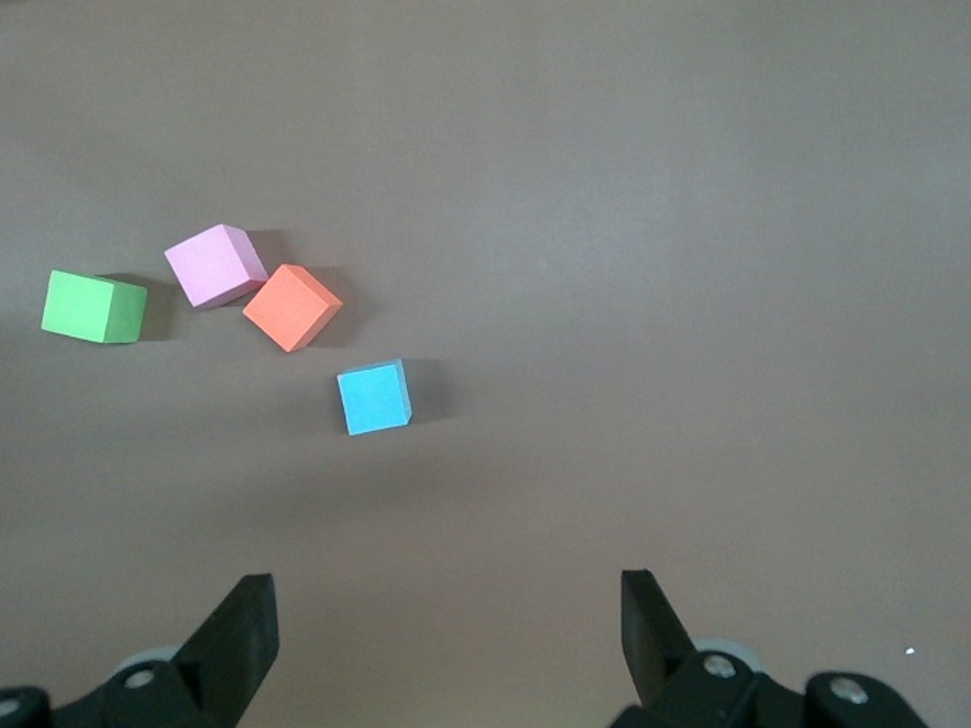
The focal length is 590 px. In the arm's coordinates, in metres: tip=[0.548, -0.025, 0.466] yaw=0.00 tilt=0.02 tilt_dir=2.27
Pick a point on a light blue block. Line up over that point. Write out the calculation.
Light blue block: at (375, 401)
Spot straight below the gripper: (481, 378)
Gap right in the picture ≈ -0.102 m
Gap up in the picture ≈ -0.014 m
Picture right, in the arm's axes = (cos(yaw), sin(yaw)) = (cos(0.00), sin(0.00)) = (1.000, 0.000)
Picture up, in the arm's axes = (-sin(yaw), cos(yaw)) = (0.000, 1.000)
Move = gap right × picture right + gap up × picture up = -0.102 × (1.000, 0.000) + (-0.014) × (0.000, 1.000) = (-0.102, -0.014) m
New position = tip + move = (0.548, -0.025) + (-0.102, -0.014) = (0.446, -0.039) m
Length of the move = √((-0.102)² + (-0.014)²) = 0.103 m
Lined up before the move (within 0.02 m)? 0.103 ≥ 0.02, so no
